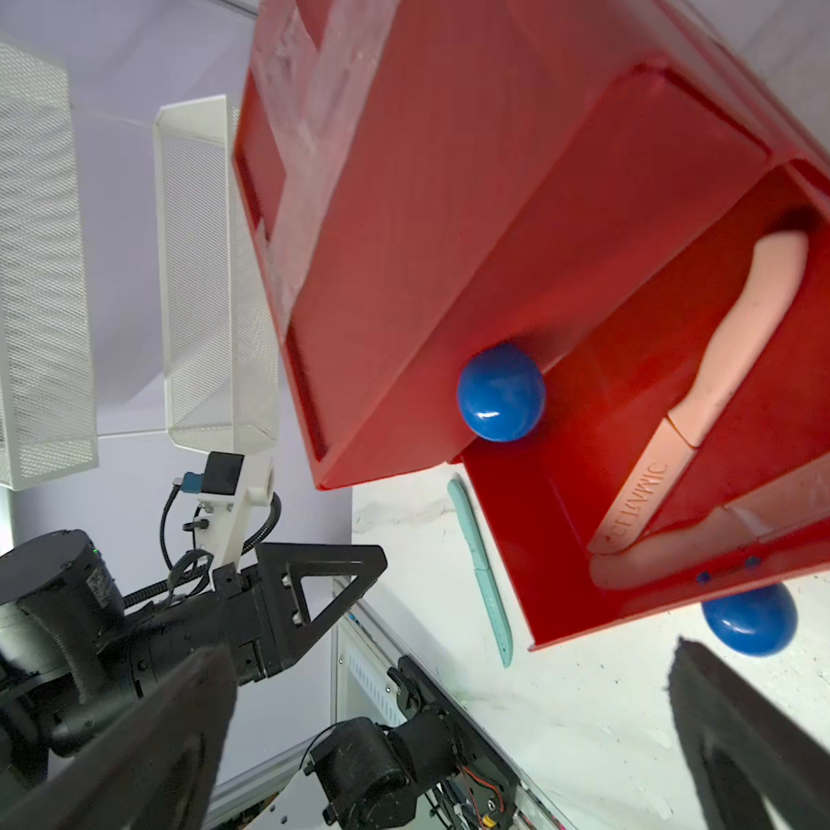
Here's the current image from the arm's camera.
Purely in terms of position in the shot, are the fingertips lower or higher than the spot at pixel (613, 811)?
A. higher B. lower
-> A.
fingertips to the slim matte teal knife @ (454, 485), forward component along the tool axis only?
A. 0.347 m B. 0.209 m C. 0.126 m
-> A.
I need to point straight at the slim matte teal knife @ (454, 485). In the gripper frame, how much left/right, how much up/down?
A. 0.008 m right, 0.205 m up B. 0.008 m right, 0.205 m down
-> B.
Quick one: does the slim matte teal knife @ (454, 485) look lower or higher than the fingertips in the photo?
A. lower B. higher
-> B.
